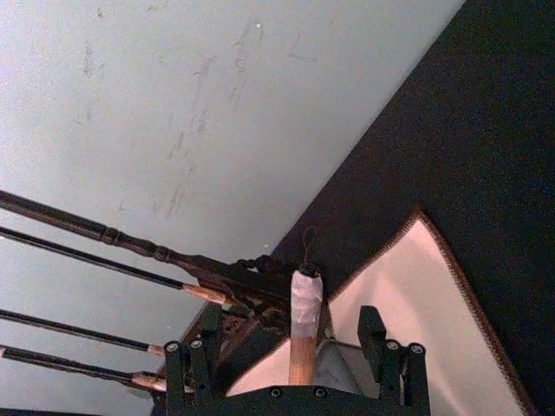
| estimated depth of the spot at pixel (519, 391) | 16 centimetres |
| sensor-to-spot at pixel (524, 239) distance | 18 centimetres |
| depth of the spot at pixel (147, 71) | 34 centimetres |
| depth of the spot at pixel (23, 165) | 41 centimetres |
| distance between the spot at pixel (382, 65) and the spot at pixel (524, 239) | 23 centimetres |
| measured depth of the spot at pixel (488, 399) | 17 centimetres |
